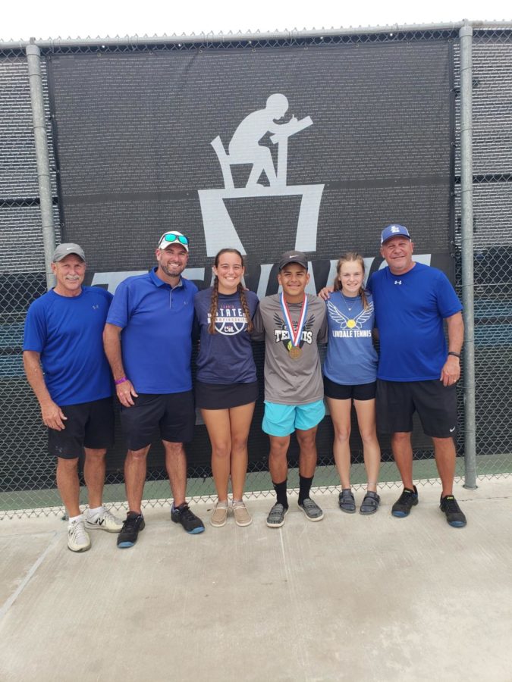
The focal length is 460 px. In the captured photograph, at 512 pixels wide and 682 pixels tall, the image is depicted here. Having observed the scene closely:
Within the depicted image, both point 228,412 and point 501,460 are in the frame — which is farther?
point 501,460

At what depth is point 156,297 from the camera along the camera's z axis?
9.44ft

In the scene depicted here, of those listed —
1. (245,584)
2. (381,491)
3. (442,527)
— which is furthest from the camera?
(381,491)

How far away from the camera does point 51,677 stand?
1967mm

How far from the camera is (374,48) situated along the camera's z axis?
3324mm

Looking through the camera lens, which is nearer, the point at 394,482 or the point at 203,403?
the point at 203,403

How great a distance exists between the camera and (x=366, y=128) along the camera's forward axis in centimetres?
337

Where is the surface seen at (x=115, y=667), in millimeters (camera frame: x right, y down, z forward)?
(-608, 1416, 1995)

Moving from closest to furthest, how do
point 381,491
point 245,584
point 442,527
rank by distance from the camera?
1. point 245,584
2. point 442,527
3. point 381,491

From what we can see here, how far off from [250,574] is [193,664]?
64 centimetres

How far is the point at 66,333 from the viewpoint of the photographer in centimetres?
281

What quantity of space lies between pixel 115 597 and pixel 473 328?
115 inches

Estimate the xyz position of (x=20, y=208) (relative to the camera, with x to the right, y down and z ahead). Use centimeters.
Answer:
(-170, -96, 333)

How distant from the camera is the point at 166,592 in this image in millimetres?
2467

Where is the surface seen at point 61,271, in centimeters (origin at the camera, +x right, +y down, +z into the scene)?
(-119, -43, 282)

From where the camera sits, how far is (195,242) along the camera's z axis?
11.1ft

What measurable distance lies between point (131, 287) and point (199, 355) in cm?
61

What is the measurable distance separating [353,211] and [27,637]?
3233 millimetres

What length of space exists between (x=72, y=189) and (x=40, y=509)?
237cm

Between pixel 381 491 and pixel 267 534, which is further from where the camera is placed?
pixel 381 491

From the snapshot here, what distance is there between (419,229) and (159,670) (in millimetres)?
3153

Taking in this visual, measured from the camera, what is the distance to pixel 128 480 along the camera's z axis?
3.04 meters

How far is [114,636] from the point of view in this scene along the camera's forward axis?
2166 millimetres
